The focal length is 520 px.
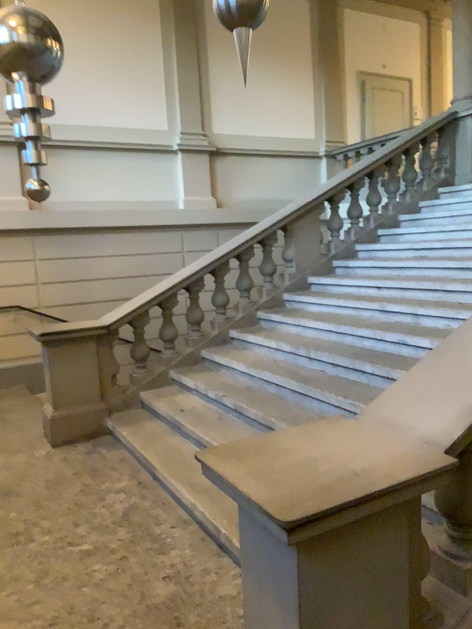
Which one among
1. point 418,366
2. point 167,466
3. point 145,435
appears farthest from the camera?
point 145,435

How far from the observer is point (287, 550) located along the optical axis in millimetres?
1397

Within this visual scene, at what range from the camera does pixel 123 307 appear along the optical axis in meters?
4.69

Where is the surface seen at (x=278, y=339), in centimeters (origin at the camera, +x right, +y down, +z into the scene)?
(37, 27, 454)

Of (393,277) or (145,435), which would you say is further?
(393,277)

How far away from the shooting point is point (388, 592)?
1518mm

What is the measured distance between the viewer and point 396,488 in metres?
1.38

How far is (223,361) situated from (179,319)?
2.04ft

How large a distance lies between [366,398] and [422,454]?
1888 millimetres

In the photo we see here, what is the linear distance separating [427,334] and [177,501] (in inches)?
78.9

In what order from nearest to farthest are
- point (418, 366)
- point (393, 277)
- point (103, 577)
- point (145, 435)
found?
point (418, 366) < point (103, 577) < point (145, 435) < point (393, 277)

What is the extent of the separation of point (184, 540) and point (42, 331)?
2313mm

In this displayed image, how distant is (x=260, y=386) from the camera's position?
4062 mm

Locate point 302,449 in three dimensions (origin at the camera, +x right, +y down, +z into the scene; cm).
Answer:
(20, 42, 154)

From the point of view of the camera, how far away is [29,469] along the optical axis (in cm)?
389

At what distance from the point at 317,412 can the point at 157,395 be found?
5.79 ft

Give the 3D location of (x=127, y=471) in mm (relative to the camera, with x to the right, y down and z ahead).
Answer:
(-764, 1171, 3740)

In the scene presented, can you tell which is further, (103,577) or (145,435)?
(145,435)

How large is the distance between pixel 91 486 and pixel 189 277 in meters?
2.08

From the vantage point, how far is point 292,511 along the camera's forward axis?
1.23 m

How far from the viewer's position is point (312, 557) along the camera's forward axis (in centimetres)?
136

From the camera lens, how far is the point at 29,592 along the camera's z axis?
8.07ft

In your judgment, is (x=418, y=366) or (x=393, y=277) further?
(x=393, y=277)
